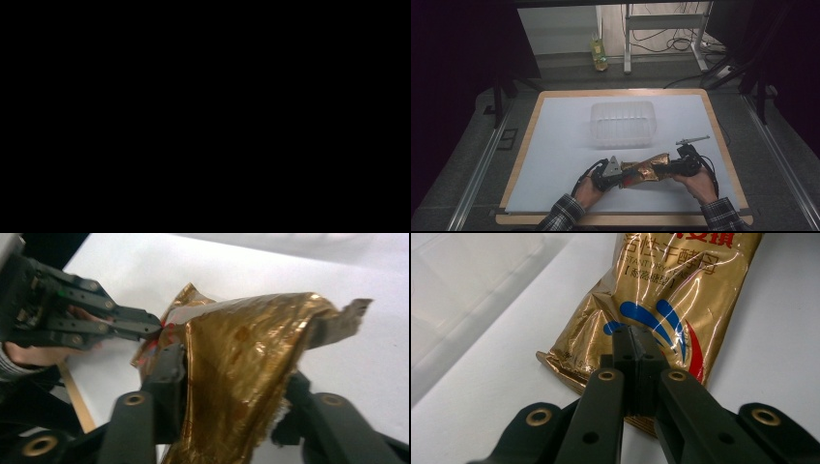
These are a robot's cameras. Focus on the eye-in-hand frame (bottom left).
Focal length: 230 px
What is the depth value of pixel [329, 237]? In centimeters, please.
About 16.7 centimeters
What is the depth value of pixel [301, 266]? In centimeters, please.
About 17.1 centimeters
What is the depth value of pixel [125, 390]? In centimeters, please.
About 22.0 centimeters
